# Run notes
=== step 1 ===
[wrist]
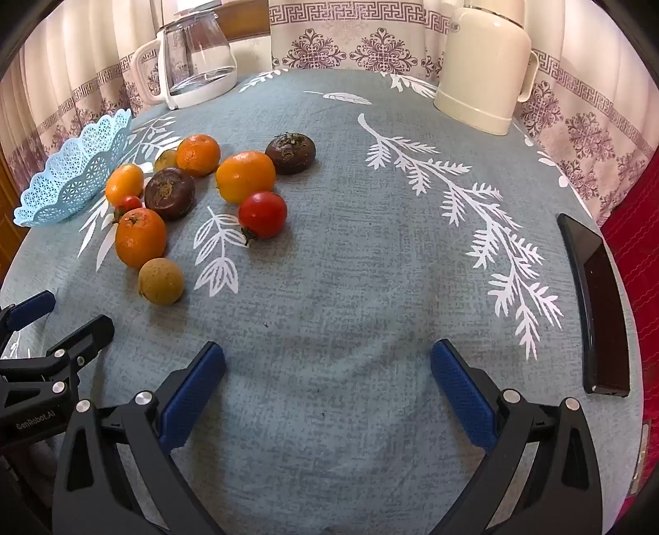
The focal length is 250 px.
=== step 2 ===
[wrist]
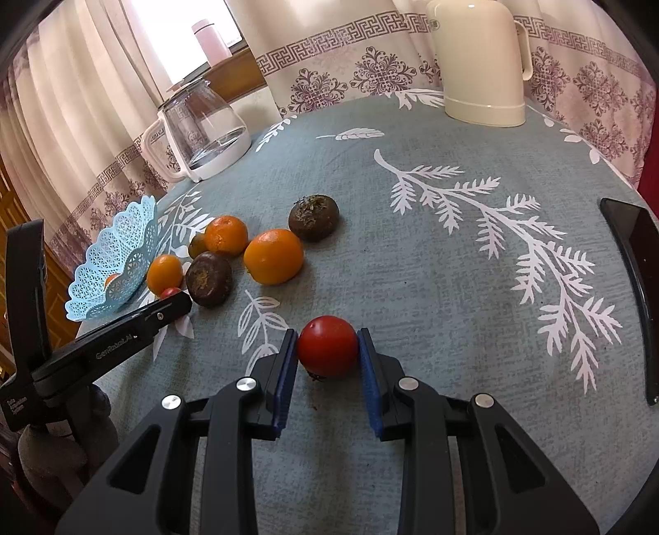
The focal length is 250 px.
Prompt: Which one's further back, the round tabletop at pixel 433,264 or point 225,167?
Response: Point 225,167 is deeper.

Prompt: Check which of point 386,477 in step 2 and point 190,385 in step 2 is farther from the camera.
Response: Farther: point 190,385 in step 2

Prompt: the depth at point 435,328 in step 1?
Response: 0.114 m, roughly.

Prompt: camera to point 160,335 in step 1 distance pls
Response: It's roughly 0.113 m from the lens.

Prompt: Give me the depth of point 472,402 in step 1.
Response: I'd estimate 0.068 m.

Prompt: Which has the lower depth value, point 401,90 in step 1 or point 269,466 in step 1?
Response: Point 269,466 in step 1, by the look of it.

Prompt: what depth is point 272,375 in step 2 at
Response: 0.084 m.

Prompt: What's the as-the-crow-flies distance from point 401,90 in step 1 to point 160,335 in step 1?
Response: Straight line: 0.451 m.

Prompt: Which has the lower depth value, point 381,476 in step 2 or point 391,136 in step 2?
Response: Point 381,476 in step 2, by the look of it.

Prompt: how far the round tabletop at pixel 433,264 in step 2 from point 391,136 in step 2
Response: Somewhere around 0.198 m.

